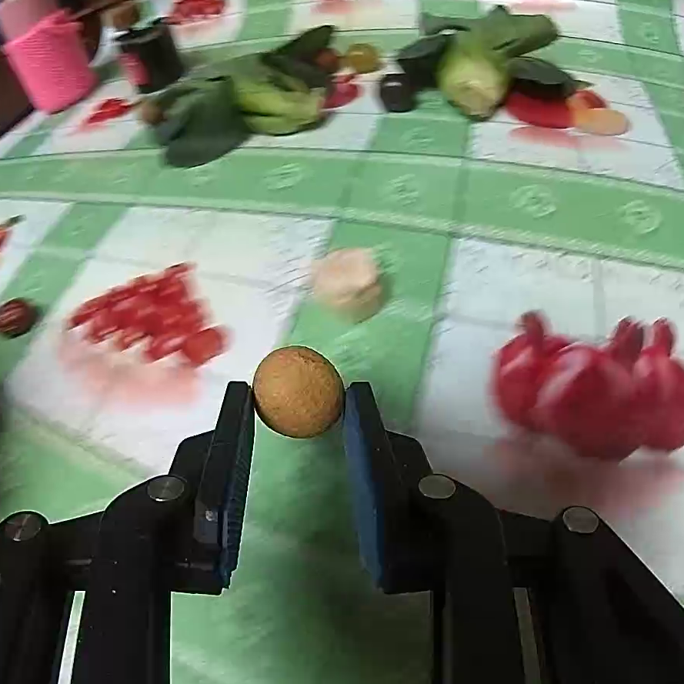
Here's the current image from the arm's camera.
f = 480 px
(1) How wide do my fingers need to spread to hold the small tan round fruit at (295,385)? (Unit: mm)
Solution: Close to 24 mm.
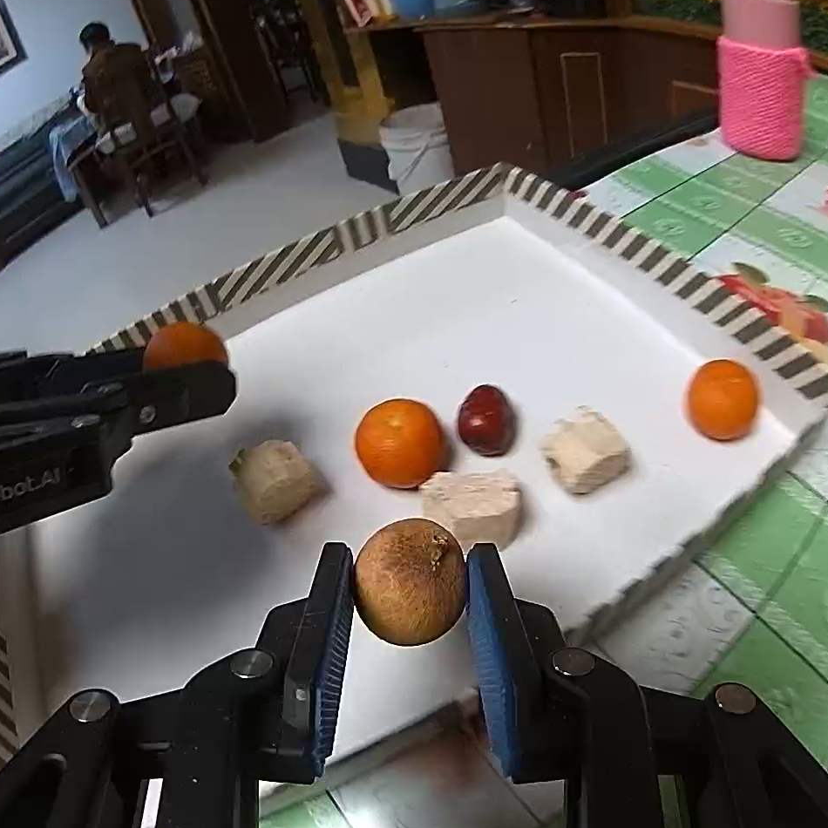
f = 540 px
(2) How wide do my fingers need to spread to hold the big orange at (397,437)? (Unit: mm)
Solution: Close to 31 mm.
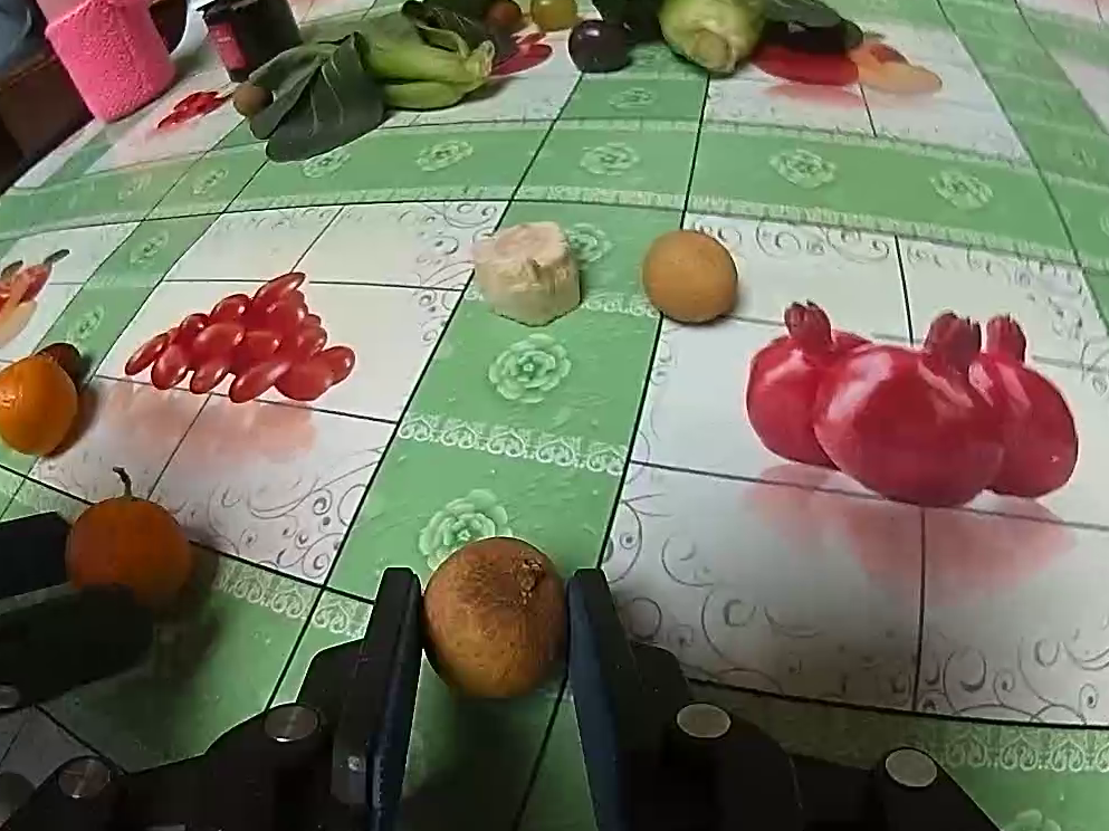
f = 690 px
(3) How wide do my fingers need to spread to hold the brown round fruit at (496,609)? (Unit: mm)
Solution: Close to 24 mm.
